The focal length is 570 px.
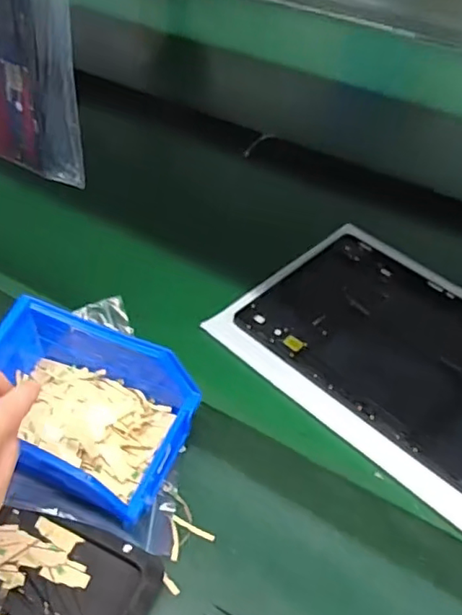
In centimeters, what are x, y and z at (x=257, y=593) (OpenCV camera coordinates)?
(1.6, 18.2, 34.3)

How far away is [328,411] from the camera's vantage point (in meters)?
0.463

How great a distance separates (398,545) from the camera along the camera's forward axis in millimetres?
375

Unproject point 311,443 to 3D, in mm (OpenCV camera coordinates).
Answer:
(57, 107, 443)

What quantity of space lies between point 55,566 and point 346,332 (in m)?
0.309

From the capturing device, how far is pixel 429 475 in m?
0.434

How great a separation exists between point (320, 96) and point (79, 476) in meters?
0.811

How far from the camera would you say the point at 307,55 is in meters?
1.014

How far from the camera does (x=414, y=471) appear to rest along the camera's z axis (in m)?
0.435

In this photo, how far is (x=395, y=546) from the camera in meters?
0.374

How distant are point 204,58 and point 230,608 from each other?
3.073 ft

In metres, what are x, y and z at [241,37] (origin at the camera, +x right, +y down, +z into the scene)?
(-0.003, -0.410, 1.043)

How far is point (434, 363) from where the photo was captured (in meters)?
0.506

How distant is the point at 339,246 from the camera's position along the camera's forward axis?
58.3cm

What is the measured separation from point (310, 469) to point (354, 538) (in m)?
0.054

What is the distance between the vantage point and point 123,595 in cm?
31.3

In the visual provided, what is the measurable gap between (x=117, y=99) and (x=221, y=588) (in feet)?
2.104

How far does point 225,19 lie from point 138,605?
38.00 inches
